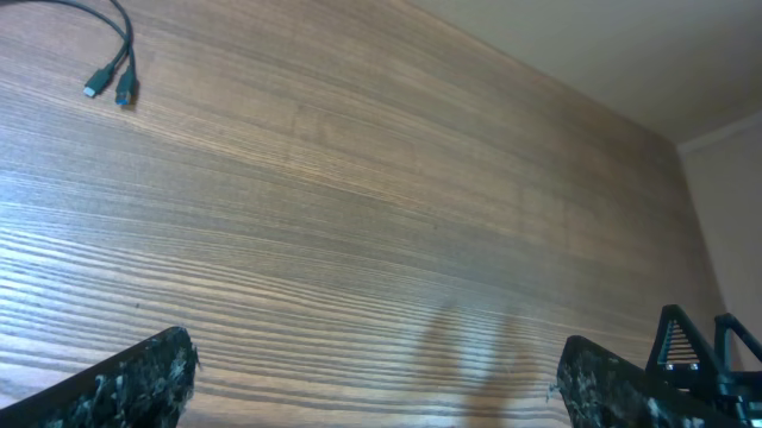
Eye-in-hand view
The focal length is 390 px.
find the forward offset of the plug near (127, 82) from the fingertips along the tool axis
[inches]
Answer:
Something like 13.1 inches.
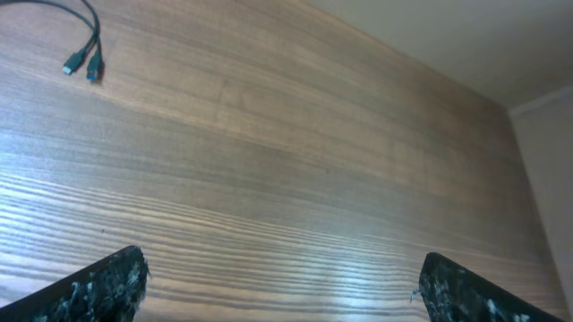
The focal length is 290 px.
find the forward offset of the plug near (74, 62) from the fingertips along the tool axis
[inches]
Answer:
Something like 12.7 inches.
